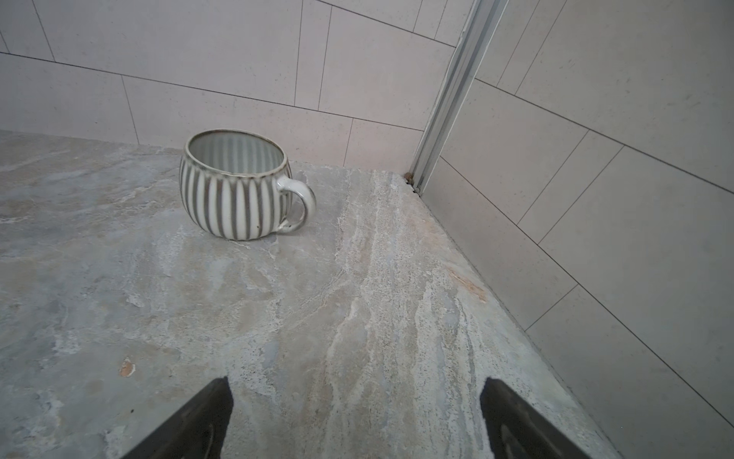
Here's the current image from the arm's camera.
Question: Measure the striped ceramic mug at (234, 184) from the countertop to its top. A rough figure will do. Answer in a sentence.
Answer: It stands 8 cm high.

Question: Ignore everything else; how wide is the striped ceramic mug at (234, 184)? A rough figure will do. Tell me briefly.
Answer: 11 cm or so.

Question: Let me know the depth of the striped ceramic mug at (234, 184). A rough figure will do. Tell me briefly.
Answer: About 21 cm.

